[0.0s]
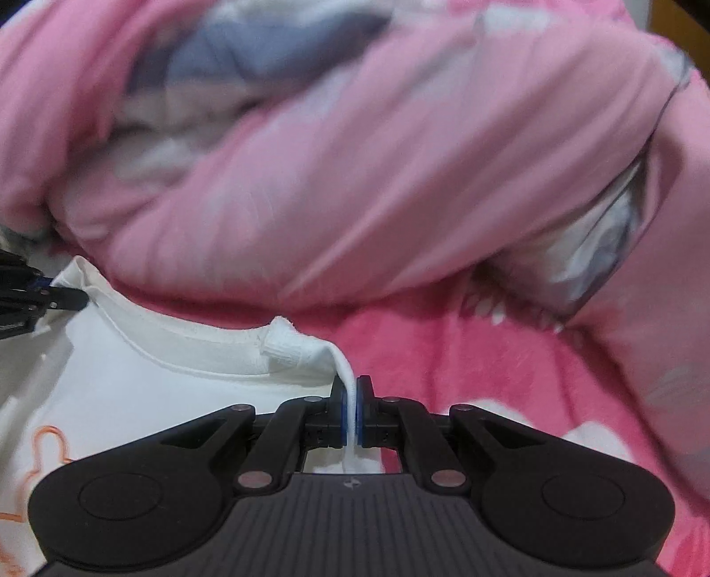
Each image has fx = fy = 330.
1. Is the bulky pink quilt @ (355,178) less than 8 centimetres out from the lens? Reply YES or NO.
NO.
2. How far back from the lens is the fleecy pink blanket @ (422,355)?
20.4 centimetres.
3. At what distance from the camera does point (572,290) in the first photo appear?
17.5 centimetres.
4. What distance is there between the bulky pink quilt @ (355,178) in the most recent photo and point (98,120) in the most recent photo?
20.2 centimetres.
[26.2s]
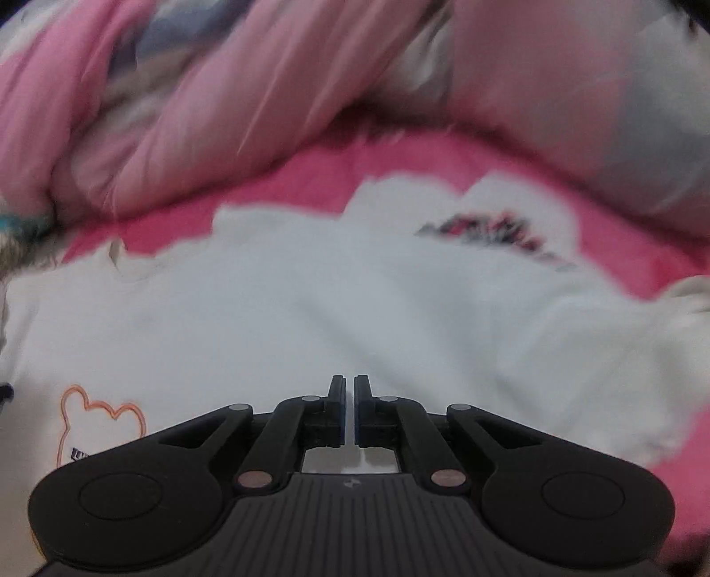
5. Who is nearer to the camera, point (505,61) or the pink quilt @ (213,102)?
Point (505,61).
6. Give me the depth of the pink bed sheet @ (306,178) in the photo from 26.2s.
26.0 centimetres.
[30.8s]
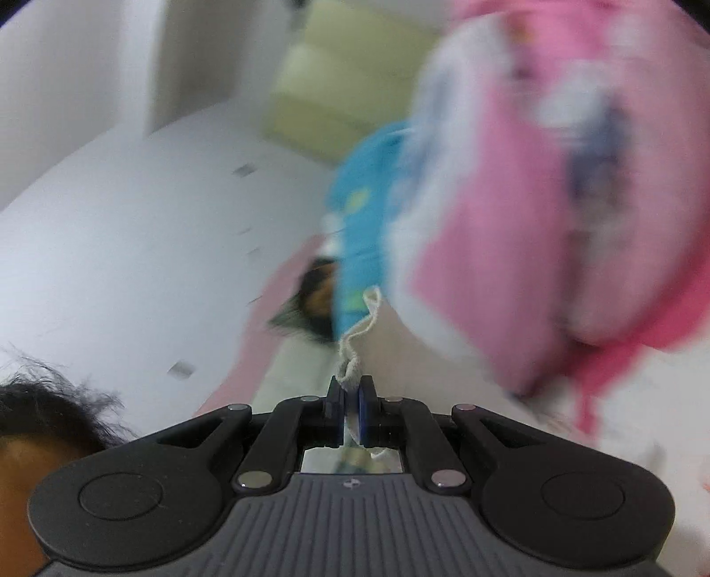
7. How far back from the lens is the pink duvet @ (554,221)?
28.4 centimetres.
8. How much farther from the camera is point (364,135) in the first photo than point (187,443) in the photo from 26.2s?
8.0 centimetres.
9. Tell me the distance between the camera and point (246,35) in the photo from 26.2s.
20.1 centimetres.
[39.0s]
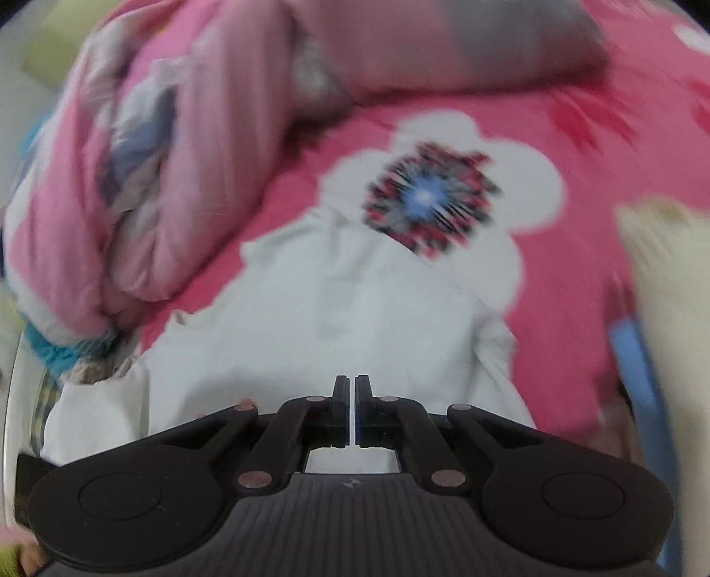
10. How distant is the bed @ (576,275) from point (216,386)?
32.3 centimetres.
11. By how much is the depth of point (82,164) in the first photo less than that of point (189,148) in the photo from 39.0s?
12.0 centimetres.
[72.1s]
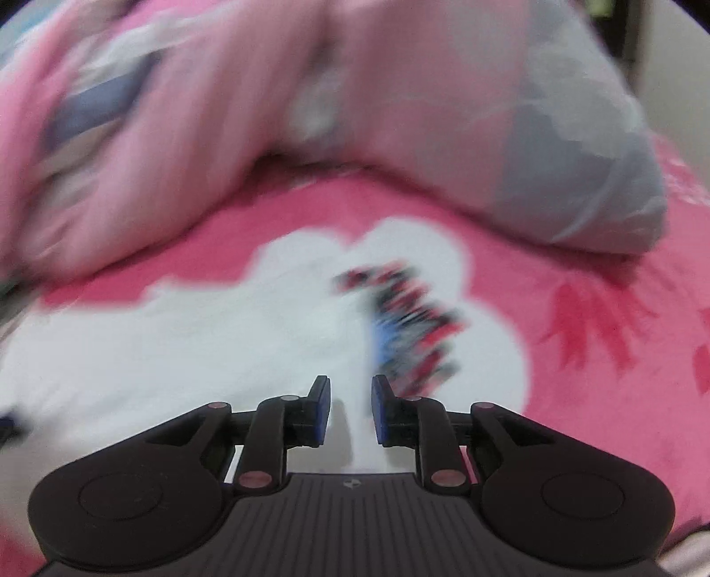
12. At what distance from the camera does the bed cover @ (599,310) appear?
21.2 centimetres.
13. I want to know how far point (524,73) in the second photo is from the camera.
18.0 centimetres.
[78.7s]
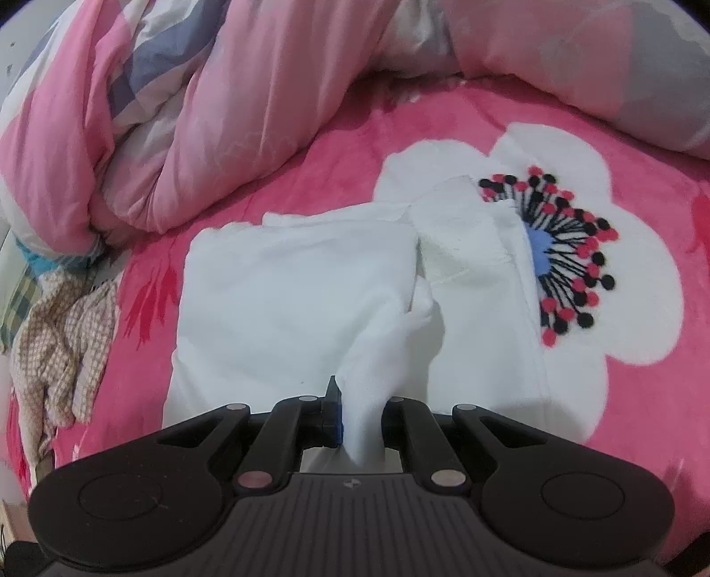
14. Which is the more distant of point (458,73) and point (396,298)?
Point (458,73).
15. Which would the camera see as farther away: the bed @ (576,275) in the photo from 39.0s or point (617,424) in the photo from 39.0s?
The bed @ (576,275) in the photo from 39.0s.
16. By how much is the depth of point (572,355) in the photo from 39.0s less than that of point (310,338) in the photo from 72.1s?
6.6 centimetres.
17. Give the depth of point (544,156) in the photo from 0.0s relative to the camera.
12.8 centimetres.
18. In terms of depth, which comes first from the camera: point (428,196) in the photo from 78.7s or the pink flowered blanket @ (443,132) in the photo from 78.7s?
Point (428,196) in the photo from 78.7s.
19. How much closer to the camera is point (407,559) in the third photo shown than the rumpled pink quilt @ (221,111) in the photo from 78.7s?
20.6 centimetres.
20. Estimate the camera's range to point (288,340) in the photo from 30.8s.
114.1 centimetres.
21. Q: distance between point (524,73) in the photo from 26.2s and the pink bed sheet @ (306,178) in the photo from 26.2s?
19.8 centimetres.
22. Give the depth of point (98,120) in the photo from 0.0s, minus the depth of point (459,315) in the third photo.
-18.9 centimetres.
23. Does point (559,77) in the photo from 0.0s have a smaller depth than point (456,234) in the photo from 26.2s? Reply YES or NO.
YES.
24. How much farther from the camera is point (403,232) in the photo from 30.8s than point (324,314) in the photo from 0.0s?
15.6 centimetres.
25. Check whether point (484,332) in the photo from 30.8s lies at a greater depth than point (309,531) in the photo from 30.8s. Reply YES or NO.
YES.
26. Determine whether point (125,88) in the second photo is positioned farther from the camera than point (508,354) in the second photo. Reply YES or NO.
YES.
